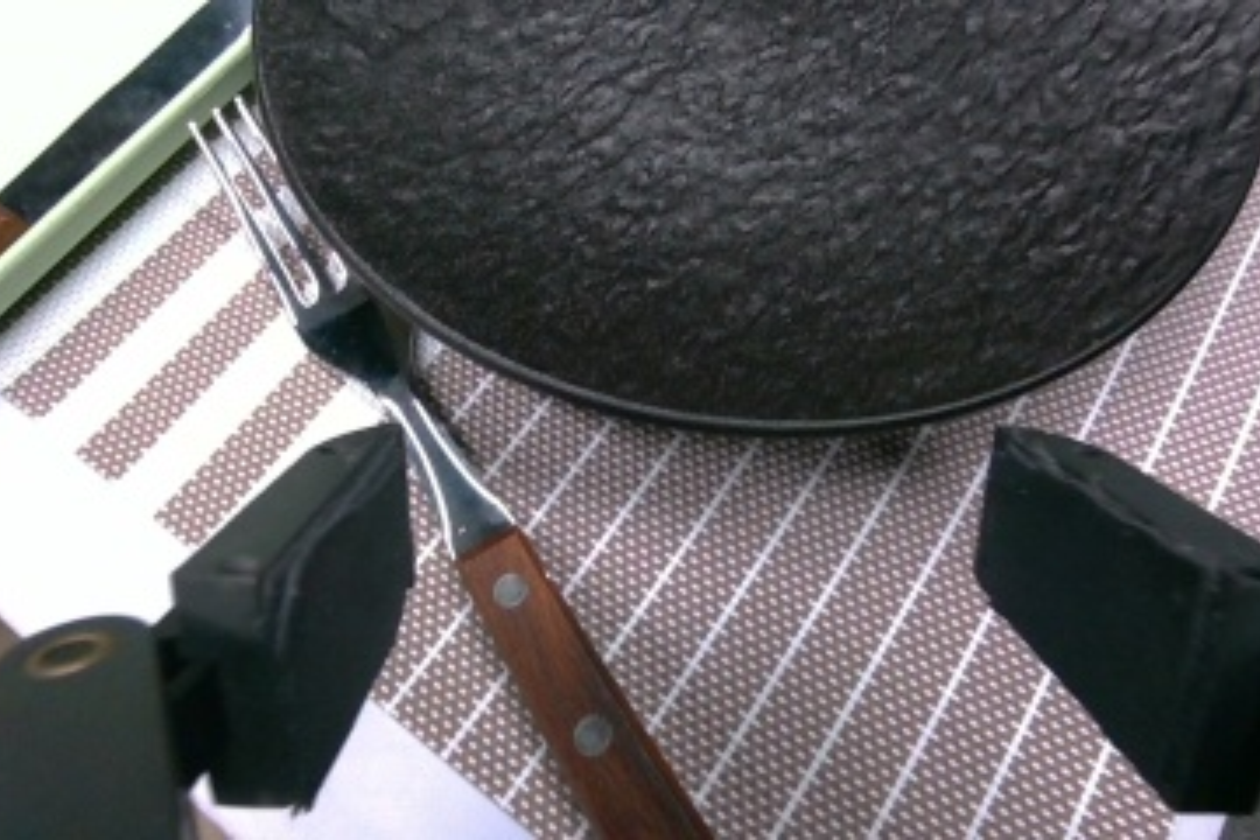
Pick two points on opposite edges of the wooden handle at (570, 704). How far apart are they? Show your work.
True span: about 1.3 cm
Edge pixels: (541, 723), (612, 679)
Span in pixels = sqrt((612 - 541)^2 + (723 - 679)^2) = 84 px
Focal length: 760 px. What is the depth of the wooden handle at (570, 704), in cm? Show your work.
Distance = focal length * true span / span in pixels = 760 * 1.3 / 84 = 11.8 cm
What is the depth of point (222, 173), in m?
0.169
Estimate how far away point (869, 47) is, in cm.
17.1
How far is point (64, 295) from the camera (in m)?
0.161
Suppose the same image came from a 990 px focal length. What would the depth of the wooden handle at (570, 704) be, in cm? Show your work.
Distance = focal length * true span / span in pixels = 990 * 1.3 / 84 = 15.3 cm
